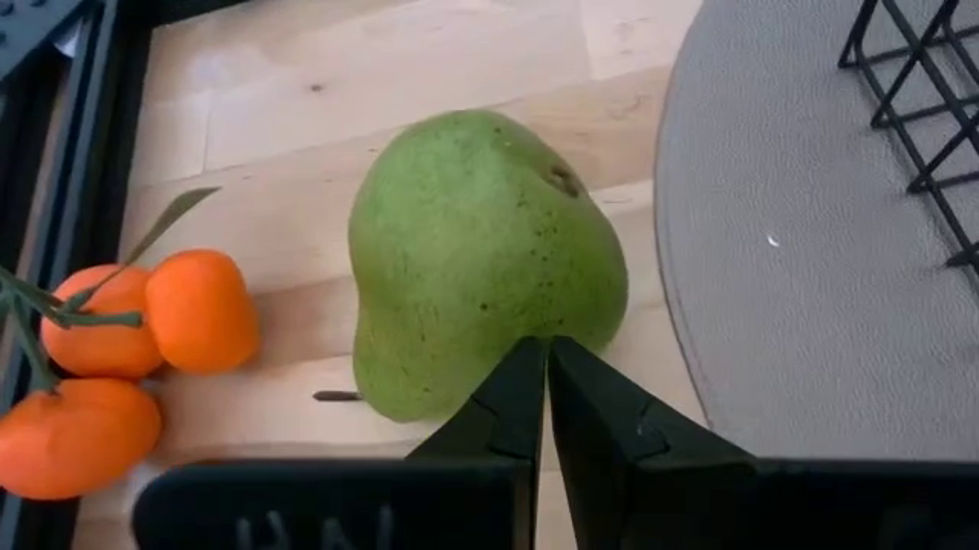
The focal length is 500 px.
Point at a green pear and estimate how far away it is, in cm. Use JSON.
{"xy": [482, 251], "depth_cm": 11.6}
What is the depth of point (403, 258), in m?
0.124
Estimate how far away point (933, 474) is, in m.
0.034
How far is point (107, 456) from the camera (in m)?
0.168
